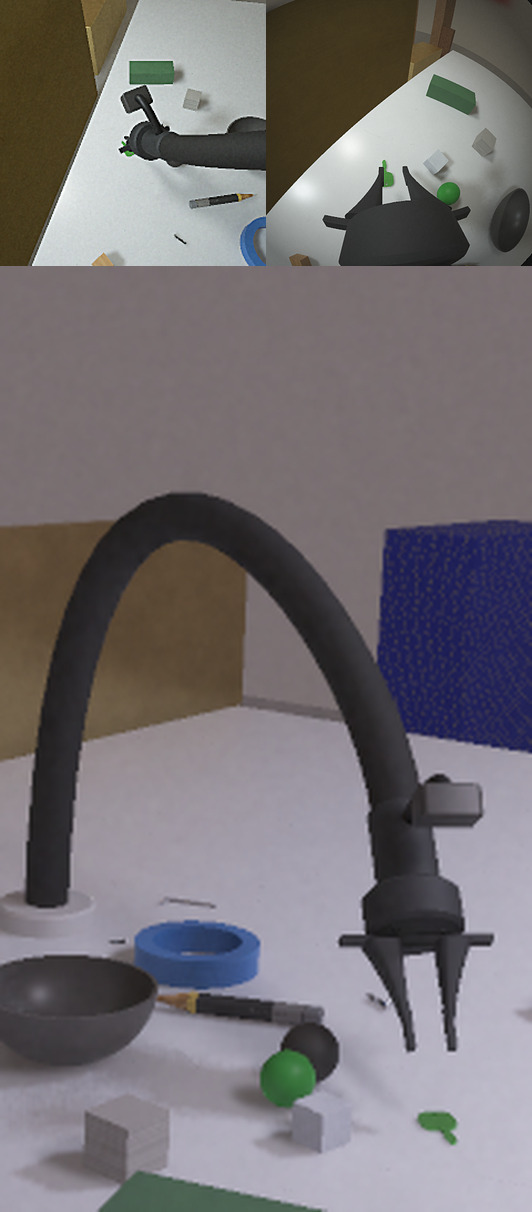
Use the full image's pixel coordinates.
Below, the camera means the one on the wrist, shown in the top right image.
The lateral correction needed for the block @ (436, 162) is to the right.
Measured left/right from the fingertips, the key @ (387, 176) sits five millimetres left.
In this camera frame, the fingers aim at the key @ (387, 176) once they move down.
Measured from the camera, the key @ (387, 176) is one hundred eighty-five millimetres away.
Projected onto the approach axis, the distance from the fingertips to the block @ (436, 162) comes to twenty-eight millimetres.
